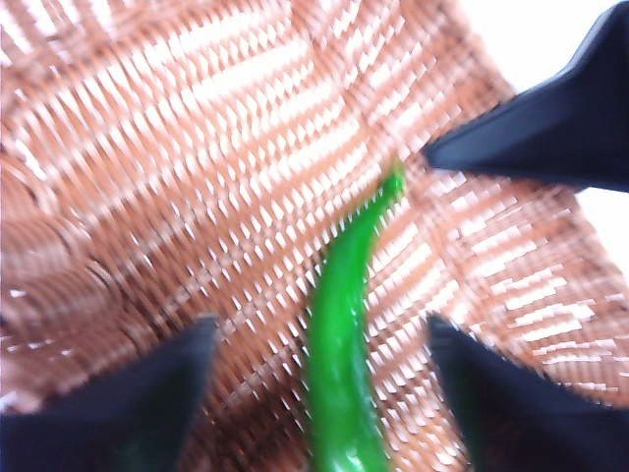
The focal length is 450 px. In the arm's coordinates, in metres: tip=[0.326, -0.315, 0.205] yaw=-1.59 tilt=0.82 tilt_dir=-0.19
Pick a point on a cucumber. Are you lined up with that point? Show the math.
Cucumber: at (345, 374)
Spot straight below the gripper: (308, 346)
Error right in the picture ≈ 0.011 m
Error up in the picture ≈ -0.010 m
Picture right, in the arm's axes = (cos(yaw), sin(yaw)) = (cos(-1.59), sin(-1.59)) = (-0.019, -1.000)
Picture up, in the arm's axes = (-sin(yaw), cos(yaw)) = (1.000, -0.019)
Move = error right × picture right + error up × picture up = 0.011 × (-0.019, -1.000) + (-0.010) × (1.000, -0.019) = (-0.010, -0.011) m
New position = tip + move = (0.326, -0.315) + (-0.010, -0.011) = (0.316, -0.326) m
Length of the move = √((-0.010)² + (-0.011)²) = 0.015 m
Lined up (within 0.02 m)? 0.015 < 0.02, so yes
